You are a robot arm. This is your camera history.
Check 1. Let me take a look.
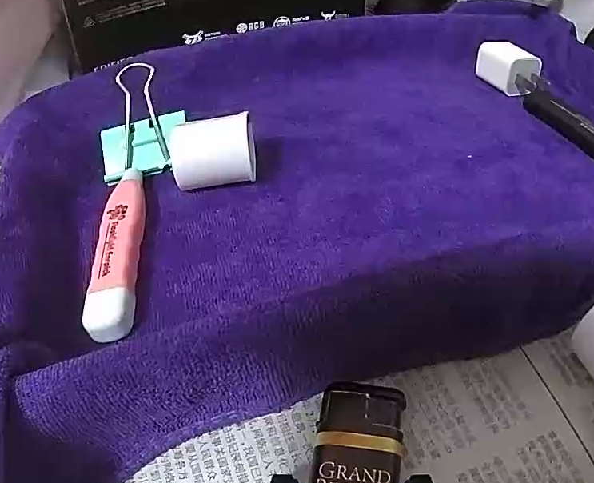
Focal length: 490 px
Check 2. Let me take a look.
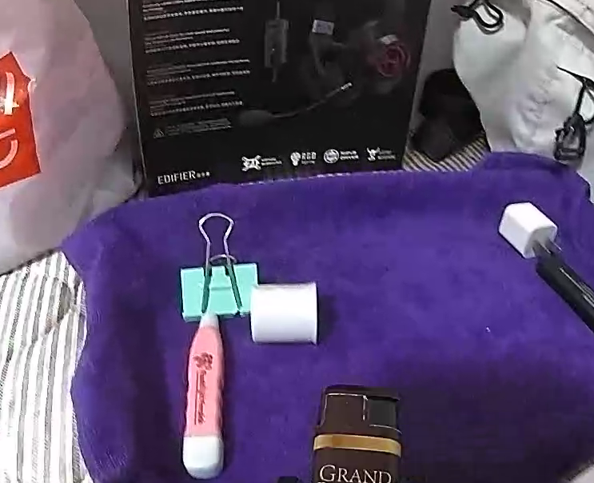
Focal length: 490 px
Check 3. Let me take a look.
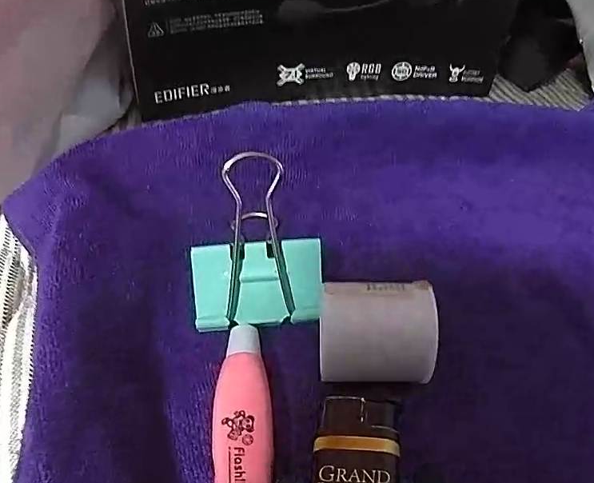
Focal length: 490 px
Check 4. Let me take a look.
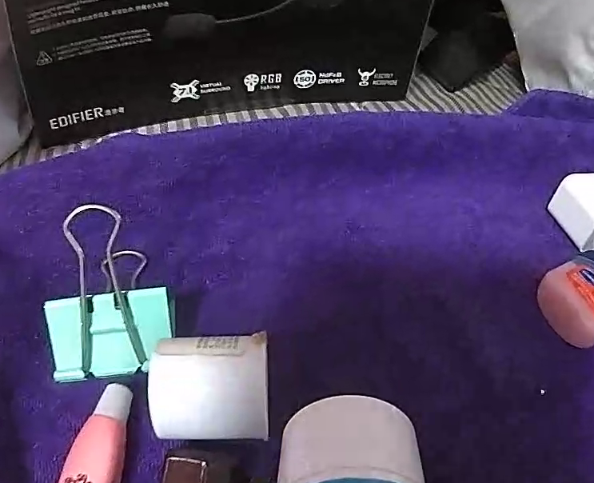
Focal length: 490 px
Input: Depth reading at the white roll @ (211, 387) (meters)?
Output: Maybe 0.12 metres.
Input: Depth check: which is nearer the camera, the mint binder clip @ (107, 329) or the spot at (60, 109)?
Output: the mint binder clip @ (107, 329)
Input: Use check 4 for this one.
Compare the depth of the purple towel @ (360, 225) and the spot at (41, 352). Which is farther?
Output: The purple towel @ (360, 225) is deeper.
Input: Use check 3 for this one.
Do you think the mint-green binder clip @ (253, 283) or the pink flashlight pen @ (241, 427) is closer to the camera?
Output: The pink flashlight pen.
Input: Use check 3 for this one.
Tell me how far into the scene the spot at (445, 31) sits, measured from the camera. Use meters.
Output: I'd estimate 0.25 metres.
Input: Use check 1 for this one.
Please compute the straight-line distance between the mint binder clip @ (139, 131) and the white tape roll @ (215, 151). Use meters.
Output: I'd say 0.05 metres.
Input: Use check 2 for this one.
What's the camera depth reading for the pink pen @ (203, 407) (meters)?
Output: 0.20 metres or so.
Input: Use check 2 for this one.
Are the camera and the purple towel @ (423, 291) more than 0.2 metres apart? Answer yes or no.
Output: Yes
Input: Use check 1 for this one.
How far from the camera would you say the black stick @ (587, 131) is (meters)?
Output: Close to 0.22 metres.
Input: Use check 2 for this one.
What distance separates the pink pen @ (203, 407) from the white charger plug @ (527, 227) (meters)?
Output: Roughly 0.23 metres.
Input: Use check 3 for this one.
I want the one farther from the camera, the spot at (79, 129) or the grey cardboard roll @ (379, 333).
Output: The spot at (79, 129), by depth.
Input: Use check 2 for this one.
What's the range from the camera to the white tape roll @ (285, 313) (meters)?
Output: I'd say 0.23 metres.
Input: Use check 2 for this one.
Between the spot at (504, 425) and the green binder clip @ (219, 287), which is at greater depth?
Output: The green binder clip @ (219, 287) is more distant.
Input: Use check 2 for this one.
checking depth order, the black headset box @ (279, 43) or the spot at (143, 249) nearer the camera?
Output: the spot at (143, 249)
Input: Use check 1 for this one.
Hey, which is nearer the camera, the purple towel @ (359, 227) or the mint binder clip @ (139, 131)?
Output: The purple towel is closest.
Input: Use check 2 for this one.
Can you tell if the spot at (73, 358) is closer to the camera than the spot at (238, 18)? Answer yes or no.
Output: Yes
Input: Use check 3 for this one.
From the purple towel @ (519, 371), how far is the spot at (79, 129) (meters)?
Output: Looks like 0.23 metres.
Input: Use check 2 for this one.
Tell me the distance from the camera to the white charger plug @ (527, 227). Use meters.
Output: Looks like 0.30 metres.
